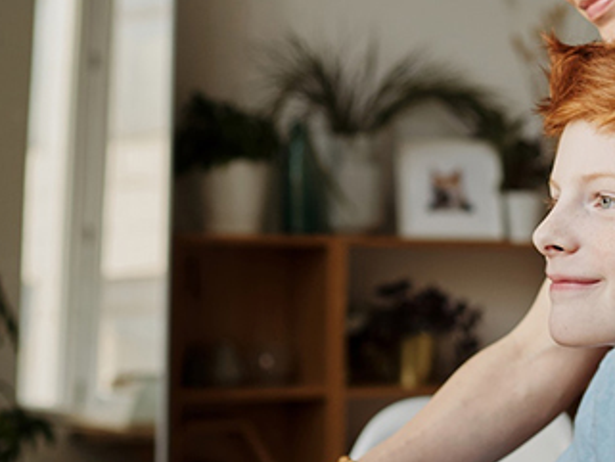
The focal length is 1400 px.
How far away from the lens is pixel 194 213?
4.09m

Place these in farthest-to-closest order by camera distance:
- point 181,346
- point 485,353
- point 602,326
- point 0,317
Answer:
point 181,346
point 0,317
point 485,353
point 602,326

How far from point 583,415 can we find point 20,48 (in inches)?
99.3

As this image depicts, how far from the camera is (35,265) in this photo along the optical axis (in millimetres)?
3394

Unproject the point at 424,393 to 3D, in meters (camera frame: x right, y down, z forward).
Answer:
(0.35, 0.49, 4.20)

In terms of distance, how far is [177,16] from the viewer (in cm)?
389

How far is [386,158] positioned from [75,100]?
4.02 ft

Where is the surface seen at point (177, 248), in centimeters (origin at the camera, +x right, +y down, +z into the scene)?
(-35, 5, 399)

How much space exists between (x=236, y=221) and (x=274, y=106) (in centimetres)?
41

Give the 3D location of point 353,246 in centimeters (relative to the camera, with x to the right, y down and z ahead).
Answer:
(14, 5, 427)

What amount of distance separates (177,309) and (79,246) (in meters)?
0.60

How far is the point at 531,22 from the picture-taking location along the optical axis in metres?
4.56

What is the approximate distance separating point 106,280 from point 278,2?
114 cm

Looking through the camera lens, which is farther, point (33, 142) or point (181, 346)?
point (181, 346)

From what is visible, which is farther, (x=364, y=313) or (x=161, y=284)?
(x=364, y=313)

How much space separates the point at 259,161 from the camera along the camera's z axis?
3979 mm

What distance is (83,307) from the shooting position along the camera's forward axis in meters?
3.48

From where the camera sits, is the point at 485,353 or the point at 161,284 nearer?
the point at 485,353

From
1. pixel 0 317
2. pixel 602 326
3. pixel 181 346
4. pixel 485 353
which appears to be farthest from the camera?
pixel 181 346

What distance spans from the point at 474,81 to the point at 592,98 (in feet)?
12.0

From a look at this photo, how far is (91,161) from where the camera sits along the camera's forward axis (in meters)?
3.51

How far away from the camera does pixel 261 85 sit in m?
4.19

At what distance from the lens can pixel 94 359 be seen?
350 cm
